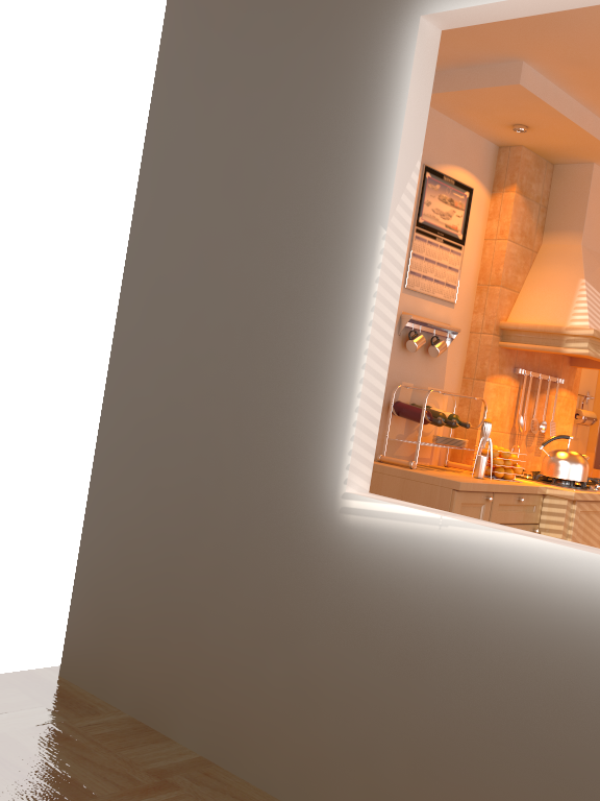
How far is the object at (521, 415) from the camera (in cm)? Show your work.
Edges: (524, 370), (521, 431)
True span ≈ 33.0 cm
Span in pixels = sqrt((524 - 521)^2 + (431 - 370)^2) = 61 px
Focal length ≈ 920 px
Depth = focal length * true span / span in pixels = 920 * 33.0 / 61 = 497.7 cm
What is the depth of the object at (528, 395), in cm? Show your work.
Edges: (531, 373), (523, 428)
True span ≈ 30.3 cm
Span in pixels = sqrt((531 - 523)^2 + (428 - 373)^2) = 56 px
Depth = focal length * true span / span in pixels = 920 * 30.3 / 56 = 497.8 cm
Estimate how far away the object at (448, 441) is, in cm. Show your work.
Edges: (434, 439), (466, 443)
True span ≈ 16.1 cm
Span in pixels = sqrt((466 - 434)^2 + (443 - 439)^2) = 32 px
Depth = focal length * true span / span in pixels = 920 * 16.1 / 32 = 462.9 cm
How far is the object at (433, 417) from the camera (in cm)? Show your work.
Edges: (413, 414), (457, 423)
True span ≈ 21.8 cm
Span in pixels = sqrt((457 - 413)^2 + (423 - 414)^2) = 45 px
Depth = focal length * true span / span in pixels = 920 * 21.8 / 45 = 445.7 cm
